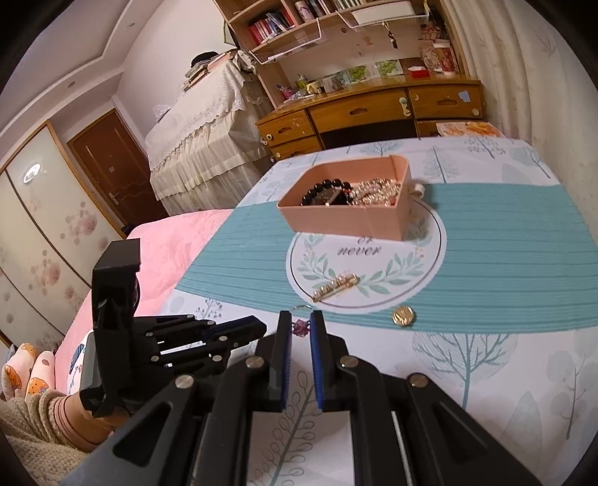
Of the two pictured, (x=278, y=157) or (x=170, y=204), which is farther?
(x=170, y=204)

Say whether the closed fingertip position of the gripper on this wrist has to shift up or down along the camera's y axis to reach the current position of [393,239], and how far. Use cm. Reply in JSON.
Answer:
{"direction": "up", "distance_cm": 5.8}

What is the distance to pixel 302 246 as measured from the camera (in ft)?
1.034

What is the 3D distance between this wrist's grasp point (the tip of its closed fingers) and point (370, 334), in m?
0.093

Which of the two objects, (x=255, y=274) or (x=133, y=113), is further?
(x=133, y=113)

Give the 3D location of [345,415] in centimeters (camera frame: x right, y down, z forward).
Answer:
(3.6, 12.6, 14.9)

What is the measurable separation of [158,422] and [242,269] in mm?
293

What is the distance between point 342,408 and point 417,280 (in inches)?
6.84

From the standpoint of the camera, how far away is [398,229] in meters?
0.235

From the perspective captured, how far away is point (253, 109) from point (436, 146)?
1.241 m

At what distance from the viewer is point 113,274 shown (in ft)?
0.299

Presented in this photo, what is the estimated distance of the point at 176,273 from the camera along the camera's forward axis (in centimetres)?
70.4

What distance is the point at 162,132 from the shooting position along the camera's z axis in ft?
5.241

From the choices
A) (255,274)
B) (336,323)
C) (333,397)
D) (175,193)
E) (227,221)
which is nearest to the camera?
(333,397)

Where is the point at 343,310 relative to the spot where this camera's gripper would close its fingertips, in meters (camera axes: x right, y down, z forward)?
(0.042, 0.015, 0.091)

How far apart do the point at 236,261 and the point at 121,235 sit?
2.613m

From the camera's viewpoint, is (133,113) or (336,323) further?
(133,113)

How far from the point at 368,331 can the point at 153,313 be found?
69.3cm

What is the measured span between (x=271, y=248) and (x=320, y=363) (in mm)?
272

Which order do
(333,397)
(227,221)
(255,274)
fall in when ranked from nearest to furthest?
(333,397) → (255,274) → (227,221)

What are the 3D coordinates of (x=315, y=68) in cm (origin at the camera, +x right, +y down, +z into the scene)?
(10.4, -128.7, 115.7)

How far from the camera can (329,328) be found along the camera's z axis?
0.697 feet

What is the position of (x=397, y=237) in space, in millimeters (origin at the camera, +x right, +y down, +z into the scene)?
(111, -23, 245)

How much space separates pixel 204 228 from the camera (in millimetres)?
844

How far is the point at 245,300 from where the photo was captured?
288 mm

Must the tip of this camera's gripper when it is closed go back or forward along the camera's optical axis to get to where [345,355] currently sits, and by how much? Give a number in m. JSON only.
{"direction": "back", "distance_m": 0.043}

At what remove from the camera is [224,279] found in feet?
1.114
